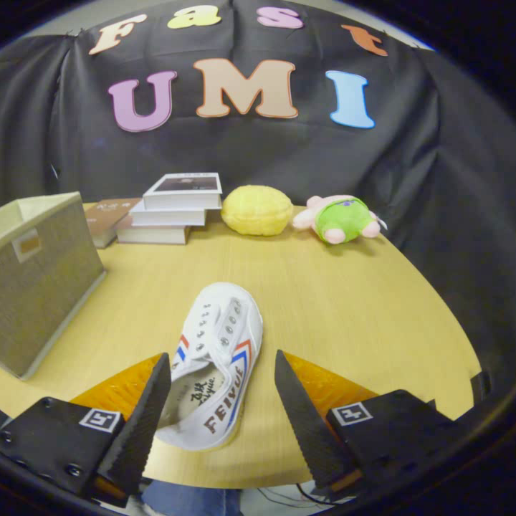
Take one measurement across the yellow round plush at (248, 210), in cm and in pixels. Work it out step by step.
Actual span ≈ 16.5 cm
Edges: (221, 210), (292, 210)
Apparent span = 292 - 221 = 71 px
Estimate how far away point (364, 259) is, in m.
0.469
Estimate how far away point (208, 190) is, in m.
0.514
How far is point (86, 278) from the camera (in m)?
0.370
